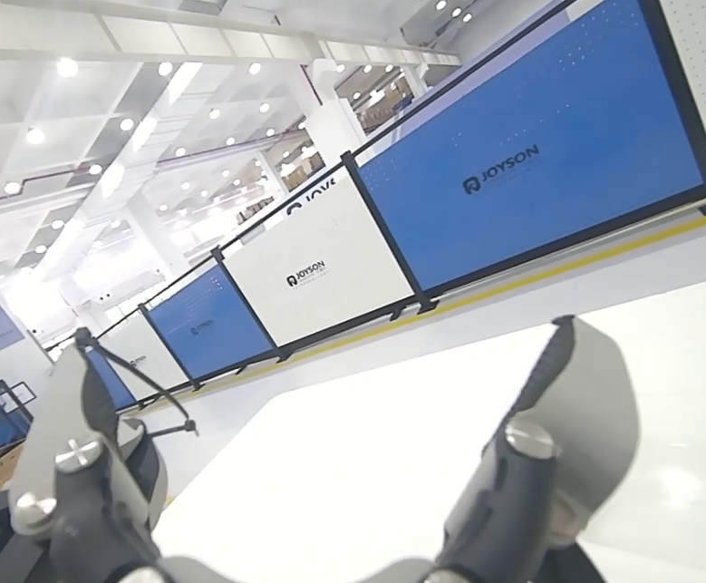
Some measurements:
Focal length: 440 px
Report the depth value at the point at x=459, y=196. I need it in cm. 241.9 centimeters
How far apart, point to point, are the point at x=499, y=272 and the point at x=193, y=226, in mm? 4804 millimeters
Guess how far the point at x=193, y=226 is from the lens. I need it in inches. 234.8 inches
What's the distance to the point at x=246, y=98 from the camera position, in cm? 627.7 centimeters
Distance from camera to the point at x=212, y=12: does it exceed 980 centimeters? no
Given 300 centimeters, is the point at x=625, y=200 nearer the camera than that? yes
